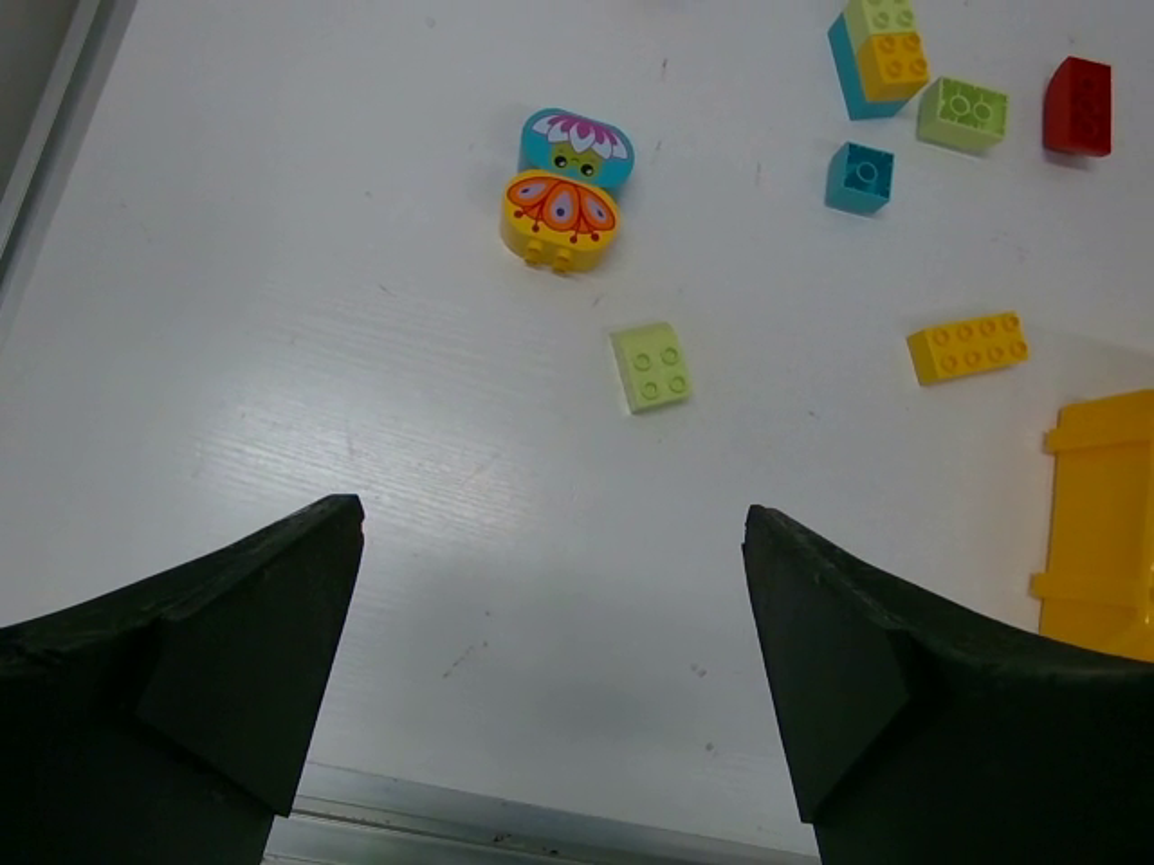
Measured from the camera, the red lego is 18 inches away.
The longest visible dimension of the yellow brick at column 956, row 350 is 3 inches.
In this image, the depth of the small teal brick at column 859, row 184 is roughly 17 inches.
